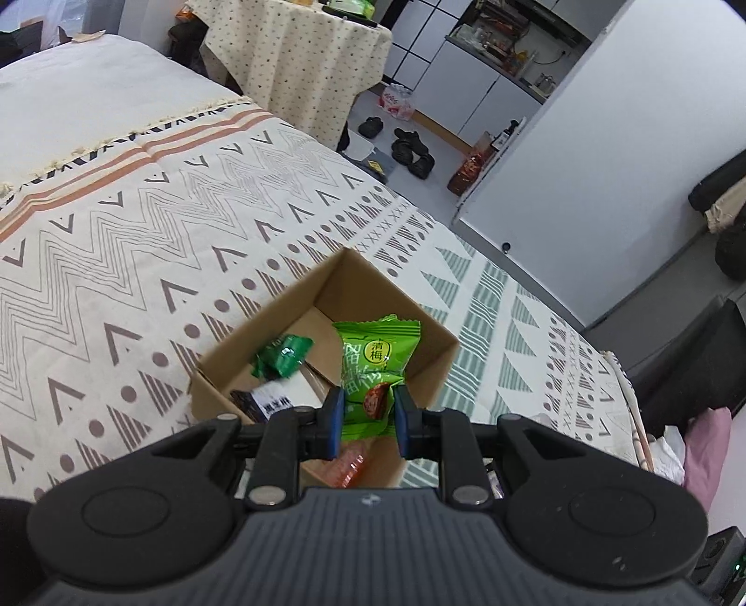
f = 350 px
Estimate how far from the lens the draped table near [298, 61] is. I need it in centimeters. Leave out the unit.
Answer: 66.5
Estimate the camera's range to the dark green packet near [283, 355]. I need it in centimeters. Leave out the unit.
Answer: 29.5
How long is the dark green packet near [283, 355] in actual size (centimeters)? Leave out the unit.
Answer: 6.2
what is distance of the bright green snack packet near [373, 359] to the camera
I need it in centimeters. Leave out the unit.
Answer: 15.0
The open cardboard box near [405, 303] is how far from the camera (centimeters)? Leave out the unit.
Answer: 33.9
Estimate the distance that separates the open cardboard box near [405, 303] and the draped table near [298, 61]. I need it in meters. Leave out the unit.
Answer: 0.706
